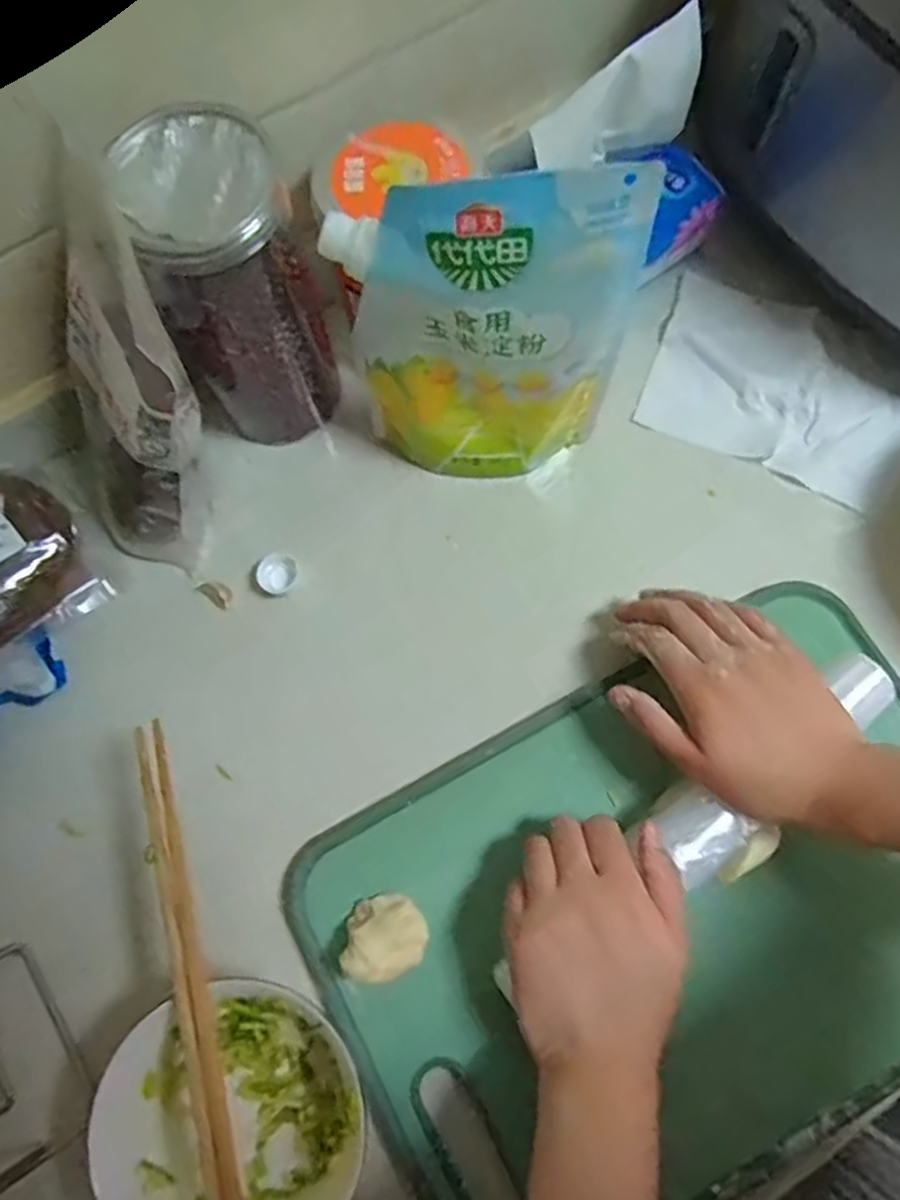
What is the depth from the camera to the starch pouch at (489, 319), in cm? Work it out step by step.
Edge pixels: (508, 173), (506, 478)
Physical size across the view: about 16.1 cm
Size in the image = sqrt((508 - 506)^2 + (478 - 173)^2) = 305 px
Focal length: about 750 px
Distance from the camera = focal length * physical size / size in the image = 750 * 16.1 / 305 = 39.6 cm
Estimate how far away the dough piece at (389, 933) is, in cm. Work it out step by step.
Edge pixels: (384, 893), (384, 984)
Physical size across the view: about 4.8 cm
Size in the image = 984 - 893 = 91 px
Distance from the camera = focal length * physical size / size in the image = 750 * 4.8 / 91 = 39.6 cm
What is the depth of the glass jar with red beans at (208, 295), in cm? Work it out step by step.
Edge pixels: (168, 107), (295, 442)
Physical size across the view: about 20.5 cm
Size in the image = sqrt((295 - 168)^2 + (442 - 107)^2) = 358 px
Distance from the camera = focal length * physical size / size in the image = 750 * 20.5 / 358 = 42.9 cm
